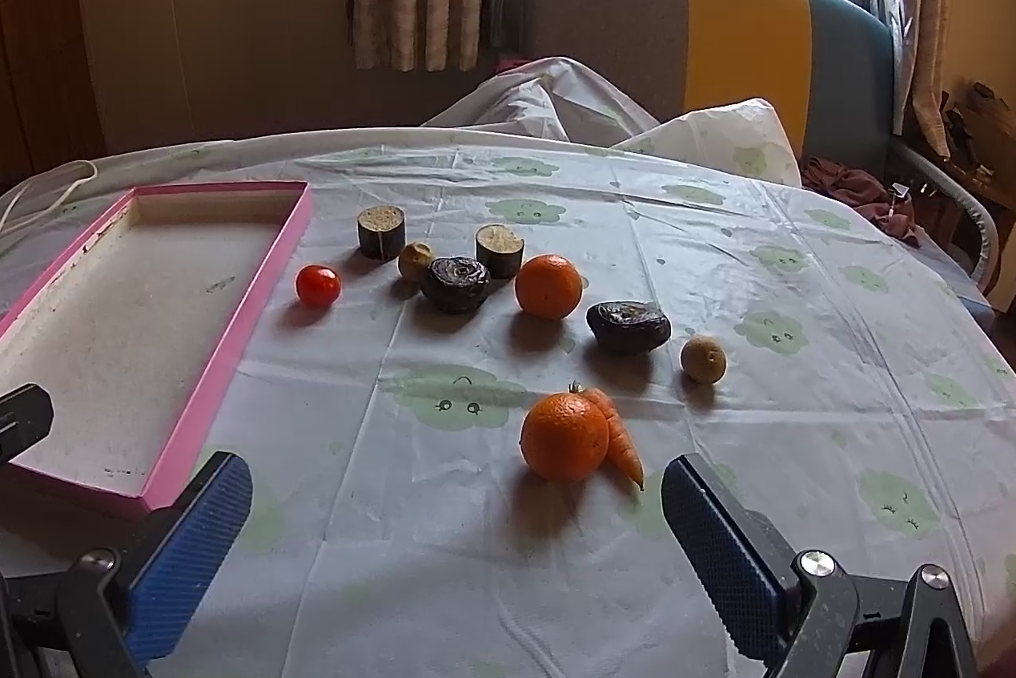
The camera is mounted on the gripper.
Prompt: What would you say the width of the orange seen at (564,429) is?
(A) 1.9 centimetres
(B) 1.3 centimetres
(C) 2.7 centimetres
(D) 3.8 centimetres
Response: (D) 3.8 centimetres

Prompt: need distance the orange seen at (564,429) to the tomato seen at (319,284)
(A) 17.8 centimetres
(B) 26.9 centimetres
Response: (A) 17.8 centimetres

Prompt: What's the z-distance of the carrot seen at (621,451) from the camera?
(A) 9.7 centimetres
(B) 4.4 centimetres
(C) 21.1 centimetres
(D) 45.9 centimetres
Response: (C) 21.1 centimetres

